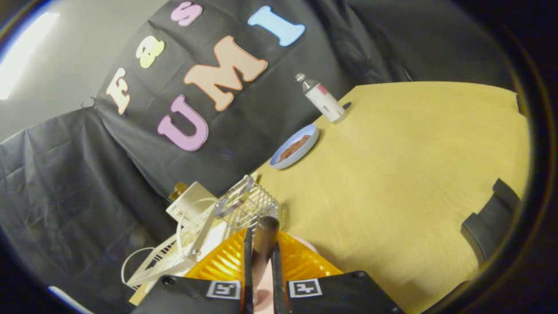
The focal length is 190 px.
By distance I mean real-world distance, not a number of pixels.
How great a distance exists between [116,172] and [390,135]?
1297mm

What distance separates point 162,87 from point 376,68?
1.110m

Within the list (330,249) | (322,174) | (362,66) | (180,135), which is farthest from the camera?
(180,135)

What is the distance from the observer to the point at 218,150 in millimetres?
987

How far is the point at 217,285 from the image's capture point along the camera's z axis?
0.191 ft

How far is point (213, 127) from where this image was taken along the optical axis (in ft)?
3.082

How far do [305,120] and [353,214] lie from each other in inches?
27.69

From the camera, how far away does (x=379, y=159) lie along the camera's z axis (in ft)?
0.833

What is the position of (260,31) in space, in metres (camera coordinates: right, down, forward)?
(-0.070, -0.695, 0.702)

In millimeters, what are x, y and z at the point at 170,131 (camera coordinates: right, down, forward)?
(-633, -173, 955)

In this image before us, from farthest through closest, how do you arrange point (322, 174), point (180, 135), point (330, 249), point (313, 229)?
1. point (180, 135)
2. point (322, 174)
3. point (313, 229)
4. point (330, 249)

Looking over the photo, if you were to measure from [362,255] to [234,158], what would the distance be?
92.1cm

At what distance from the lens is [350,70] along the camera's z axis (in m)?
0.693

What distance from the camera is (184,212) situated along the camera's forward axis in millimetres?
588

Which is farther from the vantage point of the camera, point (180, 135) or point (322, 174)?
point (180, 135)

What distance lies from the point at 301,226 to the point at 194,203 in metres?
0.484

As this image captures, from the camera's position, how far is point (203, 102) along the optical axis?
0.887 m

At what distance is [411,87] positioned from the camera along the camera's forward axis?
33.2cm

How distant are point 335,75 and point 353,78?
83 millimetres

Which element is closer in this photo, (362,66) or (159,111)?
(362,66)

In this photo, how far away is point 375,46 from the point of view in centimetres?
59.3

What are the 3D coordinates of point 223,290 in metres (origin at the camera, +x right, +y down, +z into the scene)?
(-0.021, 0.064, 0.056)

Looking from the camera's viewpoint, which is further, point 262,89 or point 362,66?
point 262,89
